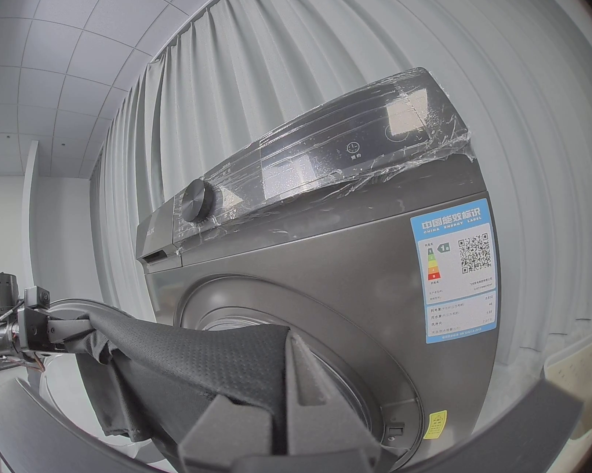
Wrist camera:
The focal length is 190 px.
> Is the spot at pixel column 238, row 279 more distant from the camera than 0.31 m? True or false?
False
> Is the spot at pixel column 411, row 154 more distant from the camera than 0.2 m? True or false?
False
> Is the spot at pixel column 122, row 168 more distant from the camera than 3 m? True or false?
False
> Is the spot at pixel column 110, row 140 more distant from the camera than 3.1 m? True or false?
False
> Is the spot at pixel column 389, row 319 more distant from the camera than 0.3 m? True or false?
False
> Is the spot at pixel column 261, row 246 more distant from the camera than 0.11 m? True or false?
True
